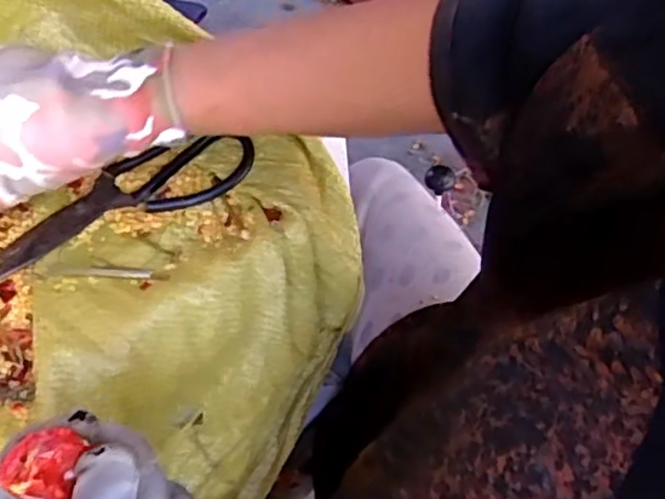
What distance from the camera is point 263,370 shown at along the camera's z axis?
18.32 inches

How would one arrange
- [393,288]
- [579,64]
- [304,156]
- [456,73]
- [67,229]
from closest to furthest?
[579,64] < [456,73] < [67,229] < [304,156] < [393,288]

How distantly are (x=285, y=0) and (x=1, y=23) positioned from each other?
137.8 cm

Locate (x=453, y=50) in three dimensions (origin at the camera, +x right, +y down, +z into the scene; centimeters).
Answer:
(6.0, -9.9, 35.0)

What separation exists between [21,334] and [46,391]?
4.2 centimetres

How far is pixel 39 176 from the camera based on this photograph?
37.8 cm

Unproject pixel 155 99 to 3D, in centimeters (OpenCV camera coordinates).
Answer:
(-9.3, -7.9, 37.2)

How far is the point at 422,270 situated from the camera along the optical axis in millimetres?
604

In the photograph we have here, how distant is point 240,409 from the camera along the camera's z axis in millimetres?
468

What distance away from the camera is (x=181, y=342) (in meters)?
0.425

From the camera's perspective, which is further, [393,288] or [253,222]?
[393,288]

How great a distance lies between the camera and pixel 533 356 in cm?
30.2

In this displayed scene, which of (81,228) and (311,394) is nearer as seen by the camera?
(81,228)

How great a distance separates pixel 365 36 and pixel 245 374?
8.94 inches

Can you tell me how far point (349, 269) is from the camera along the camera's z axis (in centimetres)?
52.4

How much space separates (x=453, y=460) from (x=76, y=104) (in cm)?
25.5

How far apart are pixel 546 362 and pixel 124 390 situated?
9.43 inches

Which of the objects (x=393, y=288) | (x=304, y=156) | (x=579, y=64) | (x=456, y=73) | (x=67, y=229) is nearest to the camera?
(x=579, y=64)

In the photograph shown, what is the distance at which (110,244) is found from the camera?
450 millimetres

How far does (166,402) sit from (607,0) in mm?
326

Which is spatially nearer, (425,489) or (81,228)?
(425,489)

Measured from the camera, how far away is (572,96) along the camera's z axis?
303 millimetres

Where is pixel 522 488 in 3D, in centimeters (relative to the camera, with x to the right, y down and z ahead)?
(7.2, 9.1, 26.6)
